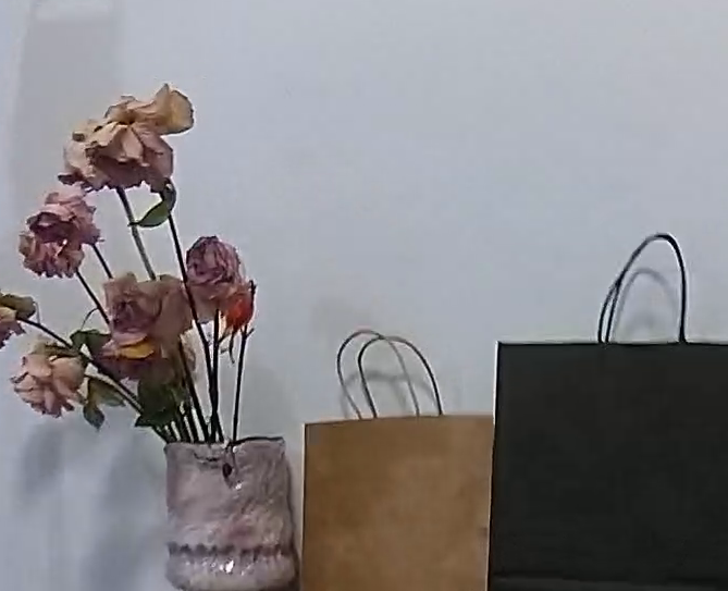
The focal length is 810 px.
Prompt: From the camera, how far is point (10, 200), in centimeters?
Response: 108.5 centimeters.

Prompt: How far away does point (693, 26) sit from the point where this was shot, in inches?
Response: About 29.9 inches.

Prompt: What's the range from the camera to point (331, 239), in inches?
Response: It's roughly 34.5 inches from the lens.

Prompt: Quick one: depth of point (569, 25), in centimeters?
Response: 80.9 centimeters, roughly.

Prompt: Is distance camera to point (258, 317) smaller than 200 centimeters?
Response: Yep.

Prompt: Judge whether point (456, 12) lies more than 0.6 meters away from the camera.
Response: Yep.

